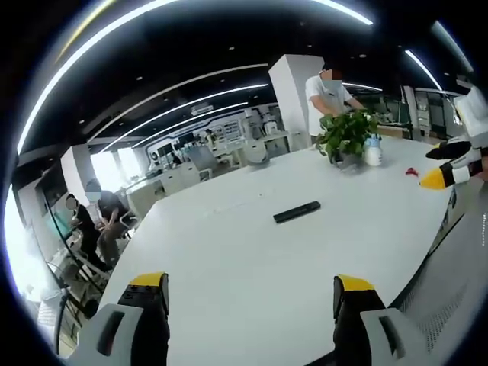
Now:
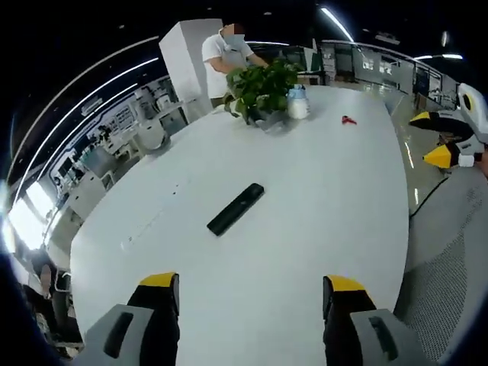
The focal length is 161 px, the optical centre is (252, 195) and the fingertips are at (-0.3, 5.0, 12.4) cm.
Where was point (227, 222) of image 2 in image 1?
[288, 217]
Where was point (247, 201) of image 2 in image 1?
[306, 210]
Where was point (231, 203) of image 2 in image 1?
[295, 208]
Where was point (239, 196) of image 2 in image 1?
[302, 205]
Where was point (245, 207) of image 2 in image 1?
[303, 212]
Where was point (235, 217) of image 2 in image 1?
[294, 216]
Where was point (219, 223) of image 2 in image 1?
[282, 216]
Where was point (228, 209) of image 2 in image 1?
[291, 211]
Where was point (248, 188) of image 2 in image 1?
[310, 203]
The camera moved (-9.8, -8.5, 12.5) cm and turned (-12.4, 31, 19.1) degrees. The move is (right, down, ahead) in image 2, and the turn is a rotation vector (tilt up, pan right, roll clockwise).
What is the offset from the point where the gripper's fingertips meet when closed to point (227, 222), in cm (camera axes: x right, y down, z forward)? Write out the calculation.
Match in image 1: (288, 217)
Lens distortion: small
Corrected for the turn = (288, 217) rotated by (12.4, -31, -19.1) degrees = (199, 184)
Parallax in y = 184 − 222 = -38 px
Pixels from centre = 184 − 195 = -11 px
Depth = (focal length × move down − pixels from centre × move ahead) ÷ parallax = (161 × (-8.5) − (-11) × 12.5) ÷ (-38) = (-1368.5 − (-137.5)) ÷ (-38) = -1231 ÷ (-38) = 32.4 cm
Right of the camera = (x − centre x) × depth ÷ focal length = (227 − 252) × 32.4 ÷ 161 = -5.0 cm
Down from the camera = (y − centre y) × depth ÷ focal length = (222 − 195) × 32.4 ÷ 161 = 5.4 cm
Offset = (right, down, depth) − fingertips = (-5.0, 5.4, 32.4) − (-0.3, 5.0, 12.4) = (-4.7, 0.4, 20.0) cm
Is that point where the fingertips would close? no
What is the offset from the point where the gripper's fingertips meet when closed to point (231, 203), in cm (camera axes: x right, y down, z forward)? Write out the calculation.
Match in image 1: (295, 208)
Lens distortion: small
Corrected for the turn = (295, 208) rotated by (12.4, -31, -19.1) degrees = (203, 173)
Parallax in y = 173 − 203 = -30 px
Pixels from centre = 173 − 195 = -22 px
Depth = (focal length × move down − pixels from centre × move ahead) ÷ parallax = (161 × (-8.5) − (-22) × 12.5) ÷ (-30) = (-1368.5 − (-275)) ÷ (-30) = -1093.5 ÷ (-30) = 36.5 cm
Right of the camera = (x − centre x) × depth ÷ focal length = (231 − 252) × 36.5 ÷ 161 = -4.8 cm
Down from the camera = (y − centre y) × depth ÷ focal length = (203 − 195) × 36.5 ÷ 161 = 1.8 cm
Offset = (right, down, depth) − fingertips = (-4.8, 1.8, 36.5) − (-0.3, 5.0, 12.4) = (-4.5, -3.2, 24.1) cm
Is that point where the fingertips would close? no
